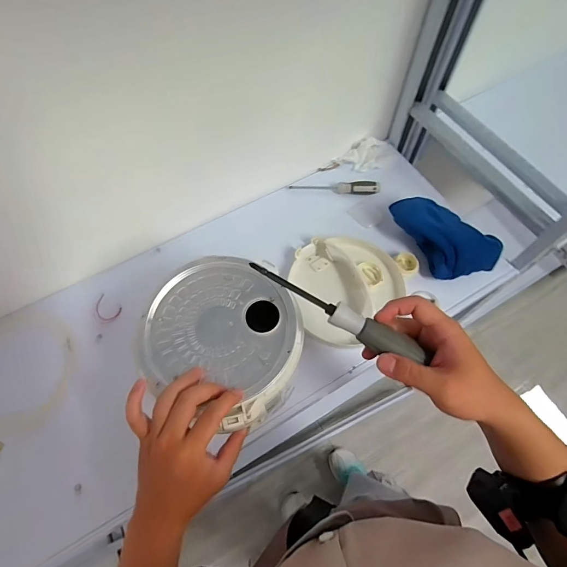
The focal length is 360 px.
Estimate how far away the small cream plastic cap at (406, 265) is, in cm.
67.3
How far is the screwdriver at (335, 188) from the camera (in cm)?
75.6
